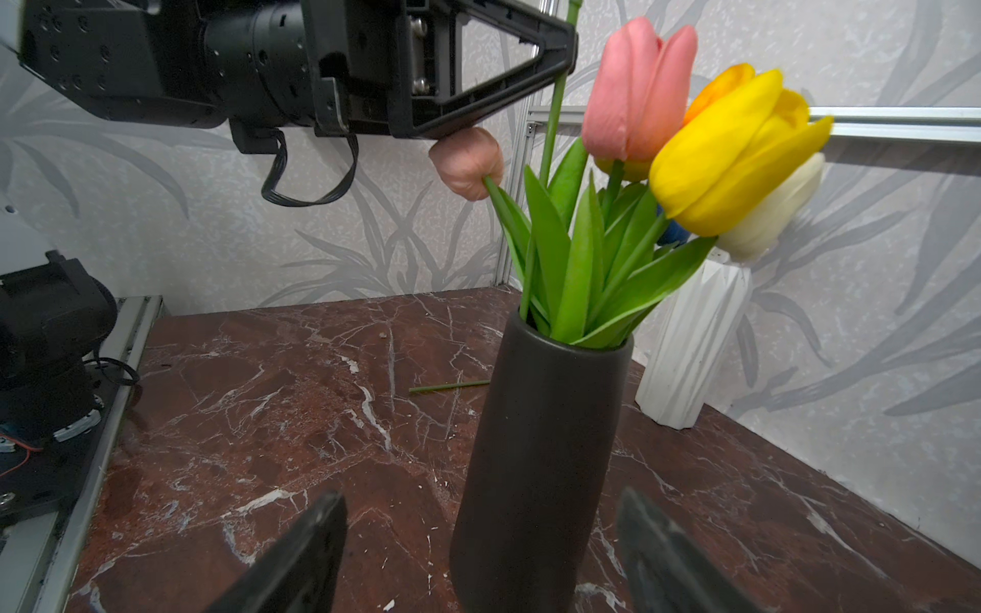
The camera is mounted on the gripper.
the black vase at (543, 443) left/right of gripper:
right
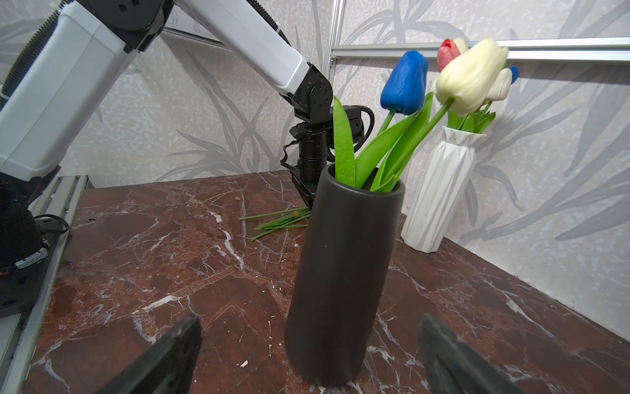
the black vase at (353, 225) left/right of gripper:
right
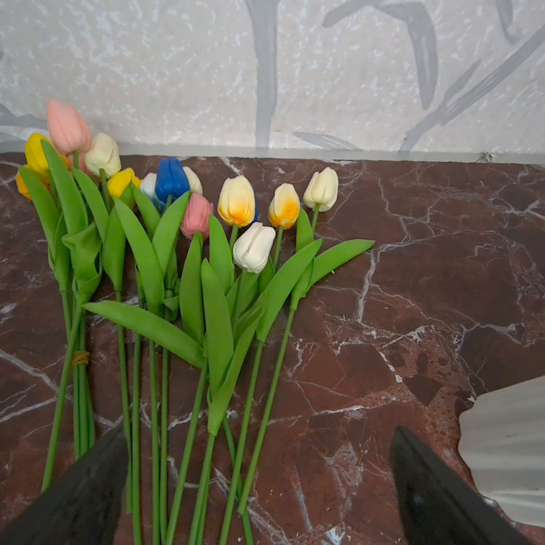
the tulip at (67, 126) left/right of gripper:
left
